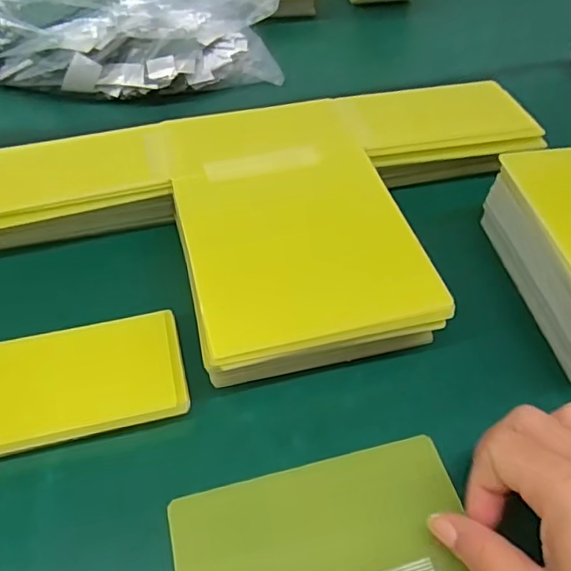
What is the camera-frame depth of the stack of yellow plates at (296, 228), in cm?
35.6
